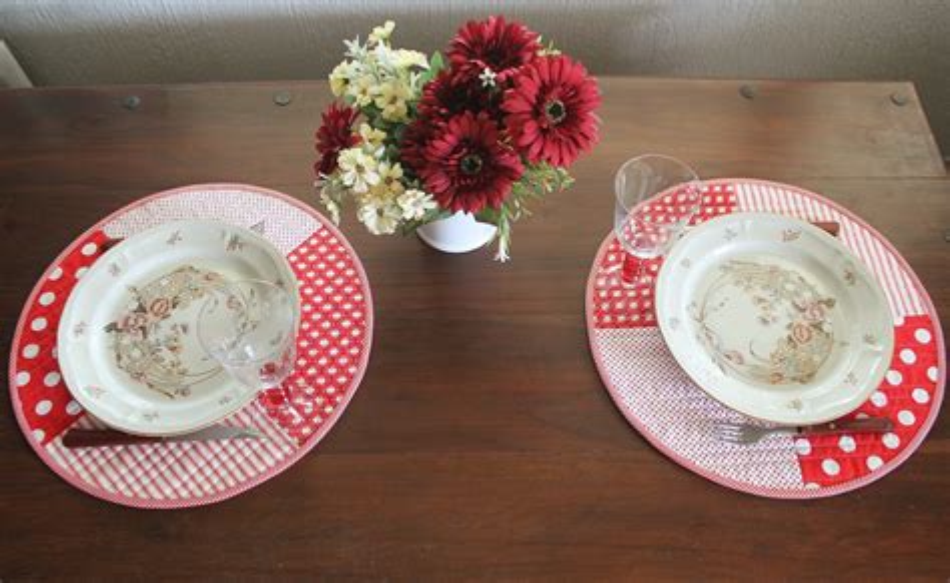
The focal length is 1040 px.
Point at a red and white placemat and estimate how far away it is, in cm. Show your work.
Pixel: (267, 413)
Endpoints: (35, 449), (363, 273)
Span in pixels = √((363 - 35)² + (449 - 273)²) = 372 px
Actual span ≈ 35.3 cm
Distance from the camera = focal length × actual span / span in pixels = 1040 × 35.3 / 372 = 98.7 cm
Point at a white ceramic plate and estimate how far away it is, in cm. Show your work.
Pixel: (157, 327)
Endpoints: (99, 417), (227, 225)
Span in pixels = √((227 - 99)² + (417 - 225)²) = 231 px
Actual span ≈ 22.3 cm
Distance from the camera = focal length × actual span / span in pixels = 1040 × 22.3 / 231 = 100.4 cm
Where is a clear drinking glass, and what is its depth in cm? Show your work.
Pixel: (652, 209)
Endpoints: (626, 285), (668, 157)
Span in pixels = √((668 - 626)² + (285 - 157)²) = 135 px
Actual span ≈ 13.5 cm
Distance from the camera = focal length × actual span / span in pixels = 1040 × 13.5 / 135 = 104.0 cm
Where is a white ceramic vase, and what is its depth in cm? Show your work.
Pixel: (457, 233)
Endpoints: (417, 233), (494, 233)
Span in pixels = 494 - 417 = 77 px
Actual span ≈ 7.6 cm
Distance from the camera = focal length × actual span / span in pixels = 1040 × 7.6 / 77 = 102.6 cm
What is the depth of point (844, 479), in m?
0.918
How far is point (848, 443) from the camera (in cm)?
93.5
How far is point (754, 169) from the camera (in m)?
1.105
